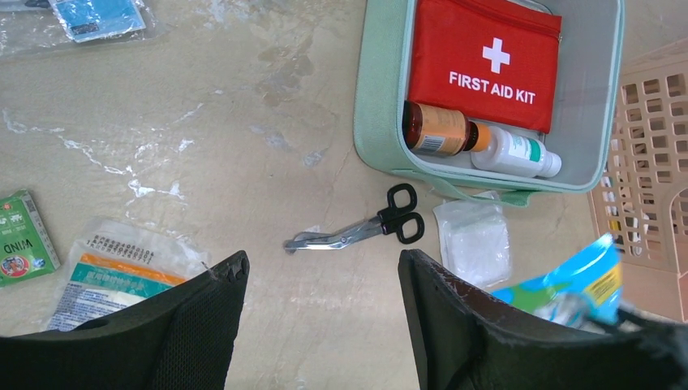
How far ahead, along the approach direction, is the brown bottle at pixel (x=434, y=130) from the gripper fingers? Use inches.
Approx. 6.7 inches.
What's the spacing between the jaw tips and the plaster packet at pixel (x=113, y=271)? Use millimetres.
Approx. 209 millimetres.
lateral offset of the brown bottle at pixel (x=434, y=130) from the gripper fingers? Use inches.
Right by 3.3 inches.
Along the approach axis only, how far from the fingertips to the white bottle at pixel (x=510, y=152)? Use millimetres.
Approx. 184 millimetres.
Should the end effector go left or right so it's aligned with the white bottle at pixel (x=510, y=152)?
Right.
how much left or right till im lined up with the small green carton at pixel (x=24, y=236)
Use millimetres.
Left by 212 millimetres.
